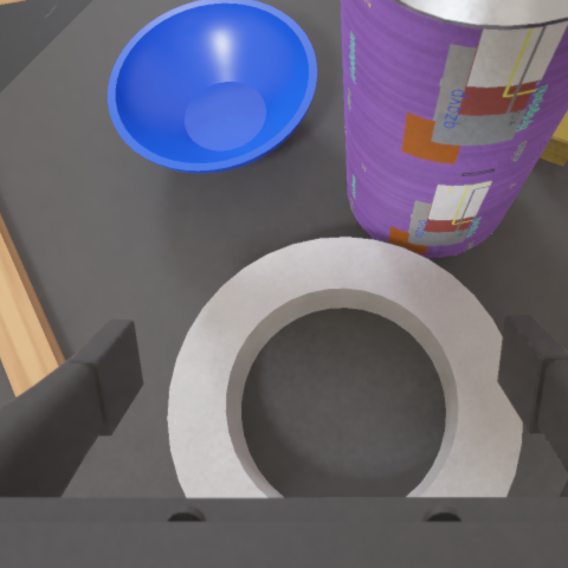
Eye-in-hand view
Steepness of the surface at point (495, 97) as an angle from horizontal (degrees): 90 deg
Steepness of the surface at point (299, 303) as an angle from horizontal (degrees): 90 deg
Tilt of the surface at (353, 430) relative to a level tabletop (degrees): 0 deg
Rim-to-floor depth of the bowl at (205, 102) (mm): 24 mm
